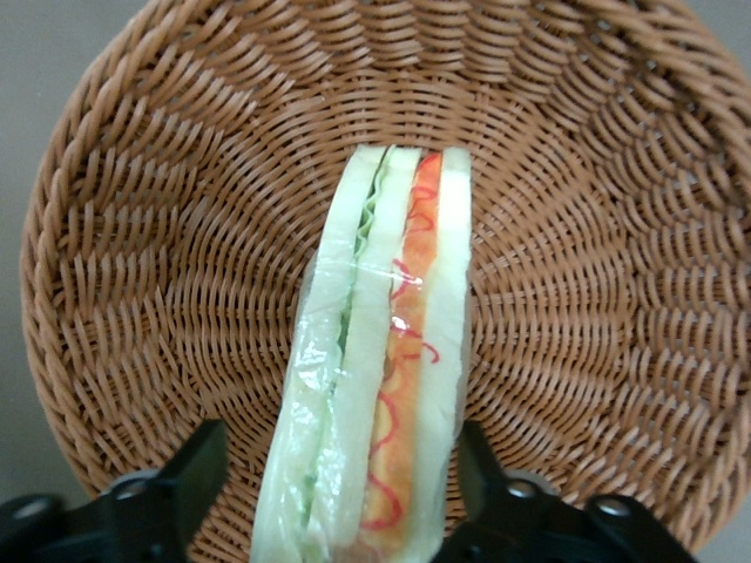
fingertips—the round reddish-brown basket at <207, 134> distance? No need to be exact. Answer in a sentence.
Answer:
It's 135 mm.
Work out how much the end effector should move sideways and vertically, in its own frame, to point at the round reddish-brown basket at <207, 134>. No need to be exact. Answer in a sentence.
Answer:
You'd move 60 mm to the left and 111 mm up.
